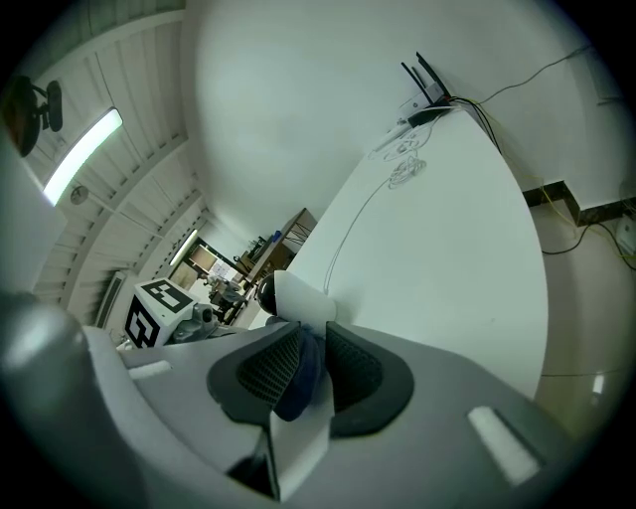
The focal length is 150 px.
Which object has the greater depth, the spot at pixel x=302, y=317 or the spot at pixel x=414, y=134? Answer: The spot at pixel x=414, y=134.
What's the distance between the spot at pixel x=302, y=317 and the spot at pixel x=413, y=214? Answer: Around 22.8cm.
Judge whether the spot at pixel x=239, y=250 lies more than 1000cm away from the camera. Answer: No.
Which one's nearer, the spot at pixel x=341, y=164 or the spot at pixel x=413, y=214? Answer: The spot at pixel x=413, y=214.
What depth does the camera see the spot at pixel x=204, y=181 at? Answer: Around 234.2cm.
